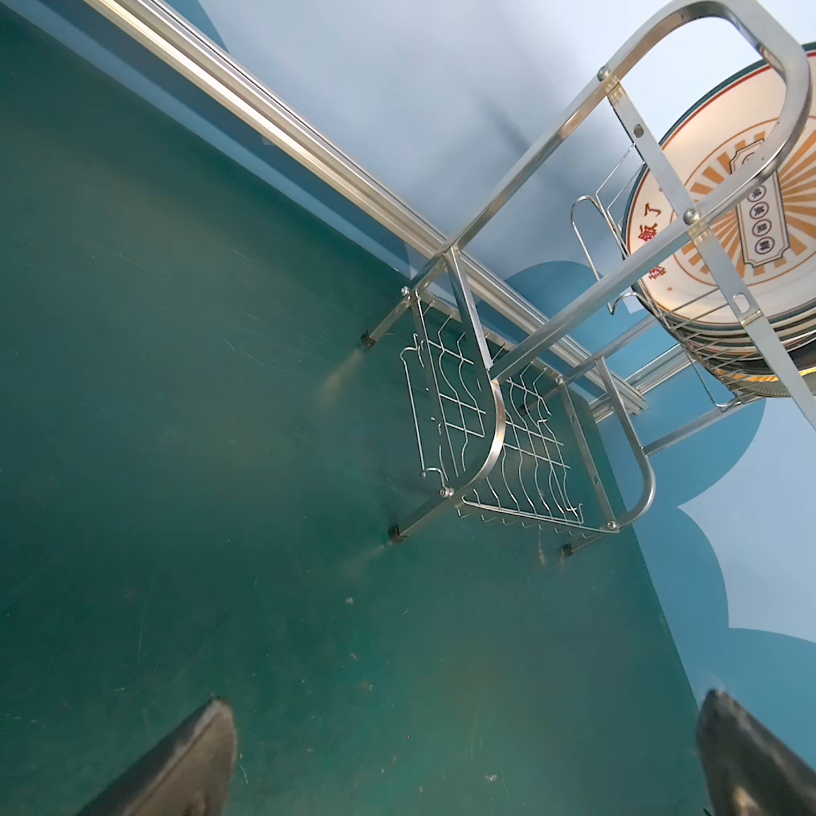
Which way must you shift to be aligned with the dish rack at column 500, row 415: left or right?
right
I want to know how far the dish rack at column 500, row 415 is from the camera. (Unit: centimeters)
35.7 centimeters
